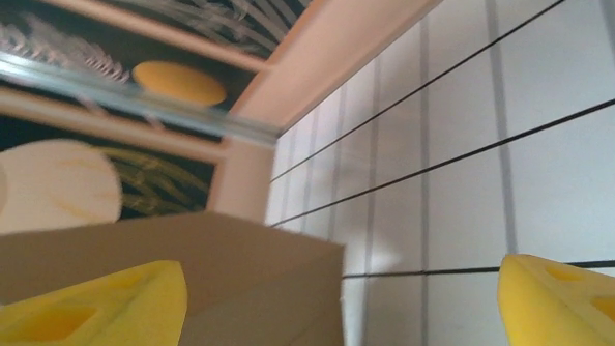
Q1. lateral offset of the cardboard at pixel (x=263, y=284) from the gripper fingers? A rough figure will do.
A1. From here, 5 centimeters left.

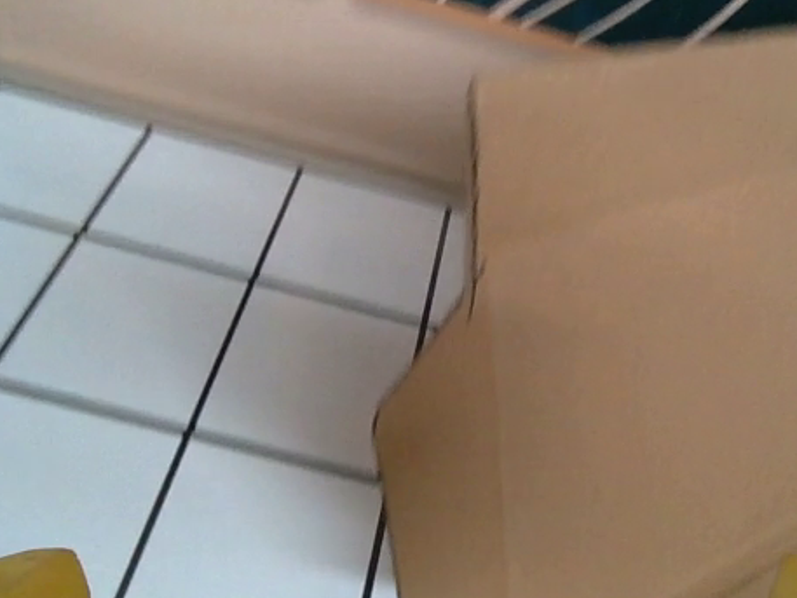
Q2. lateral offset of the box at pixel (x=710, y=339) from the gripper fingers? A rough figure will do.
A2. From here, 10 centimeters right.

